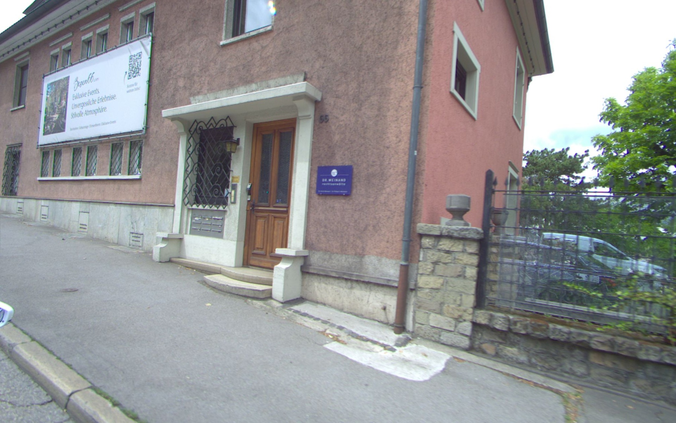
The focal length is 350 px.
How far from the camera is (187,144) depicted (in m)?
6.94

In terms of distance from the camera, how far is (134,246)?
305 inches

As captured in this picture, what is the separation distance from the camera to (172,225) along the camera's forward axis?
23.2 feet

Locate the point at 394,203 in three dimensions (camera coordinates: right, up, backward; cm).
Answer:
(73, 22, -459)

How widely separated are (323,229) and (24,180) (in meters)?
12.0

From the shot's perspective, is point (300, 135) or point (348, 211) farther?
point (300, 135)

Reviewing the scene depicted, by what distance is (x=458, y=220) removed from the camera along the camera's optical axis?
432cm

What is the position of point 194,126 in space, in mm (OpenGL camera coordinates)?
(-2869, 1805, -6886)

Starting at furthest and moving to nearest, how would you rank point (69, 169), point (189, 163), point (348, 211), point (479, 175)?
point (69, 169)
point (189, 163)
point (479, 175)
point (348, 211)

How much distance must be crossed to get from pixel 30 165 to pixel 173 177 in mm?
7774

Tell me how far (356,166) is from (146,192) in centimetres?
532

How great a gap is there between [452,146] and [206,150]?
473cm

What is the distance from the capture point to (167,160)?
7334 mm

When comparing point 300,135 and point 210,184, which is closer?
point 300,135

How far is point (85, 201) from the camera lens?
9.13 m

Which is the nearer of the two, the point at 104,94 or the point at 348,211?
the point at 348,211

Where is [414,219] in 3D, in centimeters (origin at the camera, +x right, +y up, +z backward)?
(96, 2, -442)

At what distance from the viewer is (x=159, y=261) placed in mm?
6602

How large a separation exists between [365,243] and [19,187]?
1308 cm

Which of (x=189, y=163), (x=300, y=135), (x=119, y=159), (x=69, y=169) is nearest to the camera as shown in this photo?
(x=300, y=135)

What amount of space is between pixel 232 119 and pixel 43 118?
346 inches

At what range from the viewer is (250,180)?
6.26 m

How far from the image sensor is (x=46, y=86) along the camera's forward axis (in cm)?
1094
